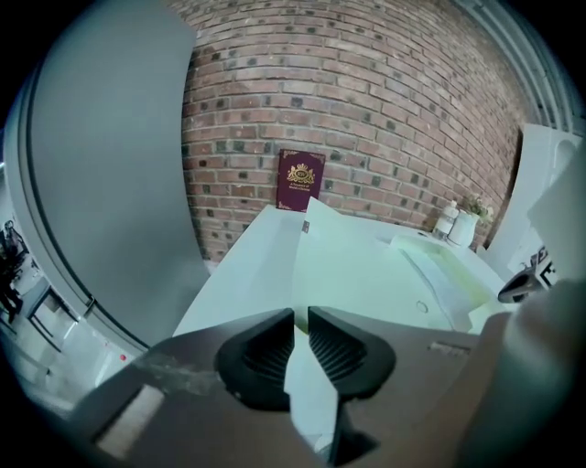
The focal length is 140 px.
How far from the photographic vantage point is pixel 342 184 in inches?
20.24

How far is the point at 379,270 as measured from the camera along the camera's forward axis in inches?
10.88

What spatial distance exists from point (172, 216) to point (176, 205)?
46 mm

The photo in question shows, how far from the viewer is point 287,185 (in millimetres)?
479

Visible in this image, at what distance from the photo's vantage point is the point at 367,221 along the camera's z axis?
54.8cm

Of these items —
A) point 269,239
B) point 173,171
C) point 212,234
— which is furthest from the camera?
point 212,234

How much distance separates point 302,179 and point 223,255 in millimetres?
587

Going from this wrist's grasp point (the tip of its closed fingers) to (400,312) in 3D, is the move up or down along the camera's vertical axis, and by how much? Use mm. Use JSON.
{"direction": "down", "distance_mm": 74}

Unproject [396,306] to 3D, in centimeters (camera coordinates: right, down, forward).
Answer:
(17.4, 12.1, 19.5)

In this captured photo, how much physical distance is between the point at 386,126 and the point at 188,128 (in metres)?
0.792

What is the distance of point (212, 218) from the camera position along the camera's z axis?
60.8 cm

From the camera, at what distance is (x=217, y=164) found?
484 millimetres

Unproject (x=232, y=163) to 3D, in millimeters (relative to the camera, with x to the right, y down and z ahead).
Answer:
(-256, -296, 482)

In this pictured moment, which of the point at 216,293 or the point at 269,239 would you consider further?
the point at 269,239

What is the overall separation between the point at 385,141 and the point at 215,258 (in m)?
1.007

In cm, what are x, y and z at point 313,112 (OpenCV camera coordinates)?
(5.9, -43.7, 38.5)

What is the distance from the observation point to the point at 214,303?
0.174m

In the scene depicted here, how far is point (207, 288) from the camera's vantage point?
0.635 ft

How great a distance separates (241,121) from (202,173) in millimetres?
270

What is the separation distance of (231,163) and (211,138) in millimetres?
137

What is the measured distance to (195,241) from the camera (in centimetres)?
58.9

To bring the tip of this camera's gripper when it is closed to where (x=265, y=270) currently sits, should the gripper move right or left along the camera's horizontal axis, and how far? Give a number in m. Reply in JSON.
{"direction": "left", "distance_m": 0.066}

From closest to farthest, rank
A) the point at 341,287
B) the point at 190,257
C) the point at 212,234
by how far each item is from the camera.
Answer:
the point at 341,287, the point at 190,257, the point at 212,234

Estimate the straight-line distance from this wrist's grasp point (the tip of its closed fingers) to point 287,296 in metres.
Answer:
0.106

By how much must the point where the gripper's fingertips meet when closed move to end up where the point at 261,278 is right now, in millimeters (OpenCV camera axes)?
(-69, 18, 121)

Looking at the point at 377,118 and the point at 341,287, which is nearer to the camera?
the point at 341,287

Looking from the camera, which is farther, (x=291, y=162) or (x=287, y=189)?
(x=287, y=189)
